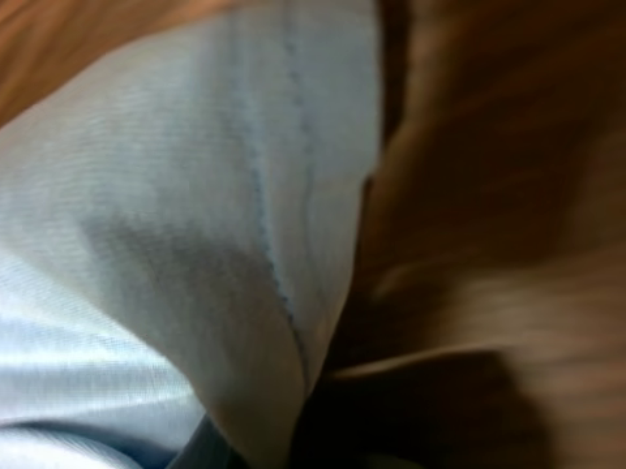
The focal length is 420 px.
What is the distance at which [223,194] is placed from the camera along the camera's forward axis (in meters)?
0.078

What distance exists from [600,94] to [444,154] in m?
0.020

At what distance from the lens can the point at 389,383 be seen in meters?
0.092

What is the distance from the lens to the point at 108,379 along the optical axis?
0.110 metres

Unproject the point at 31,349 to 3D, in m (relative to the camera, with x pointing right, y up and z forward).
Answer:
(-0.080, -0.033, 0.112)

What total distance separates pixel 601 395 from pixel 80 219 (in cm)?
10.5

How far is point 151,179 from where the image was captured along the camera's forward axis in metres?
0.077

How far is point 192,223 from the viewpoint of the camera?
0.263 ft

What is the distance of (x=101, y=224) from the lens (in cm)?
8.1

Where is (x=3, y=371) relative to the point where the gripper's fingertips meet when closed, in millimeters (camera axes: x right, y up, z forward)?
(-84, -8, 25)

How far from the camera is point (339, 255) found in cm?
8.1

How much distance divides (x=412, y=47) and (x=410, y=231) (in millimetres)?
29

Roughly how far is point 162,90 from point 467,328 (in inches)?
2.72

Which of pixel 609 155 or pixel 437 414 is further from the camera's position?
pixel 437 414

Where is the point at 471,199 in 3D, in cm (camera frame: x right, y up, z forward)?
(2.4, 0.5, 6.8)

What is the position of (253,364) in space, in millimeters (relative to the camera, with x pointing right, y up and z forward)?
(-12, -26, 85)

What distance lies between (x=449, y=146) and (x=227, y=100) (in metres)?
0.036

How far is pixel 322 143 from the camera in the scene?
72 mm

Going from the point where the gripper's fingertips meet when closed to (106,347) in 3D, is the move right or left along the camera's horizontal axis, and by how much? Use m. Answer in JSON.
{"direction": "left", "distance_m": 0.043}

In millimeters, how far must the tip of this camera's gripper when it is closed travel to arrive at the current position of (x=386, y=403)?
27

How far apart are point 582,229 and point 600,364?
0.091 feet

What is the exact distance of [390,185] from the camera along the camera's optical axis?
0.069 meters

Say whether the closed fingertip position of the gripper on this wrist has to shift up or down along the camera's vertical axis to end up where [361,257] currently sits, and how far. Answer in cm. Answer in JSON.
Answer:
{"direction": "up", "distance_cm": 3.0}

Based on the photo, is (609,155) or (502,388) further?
(502,388)

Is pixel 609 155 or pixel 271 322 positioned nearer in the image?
pixel 609 155
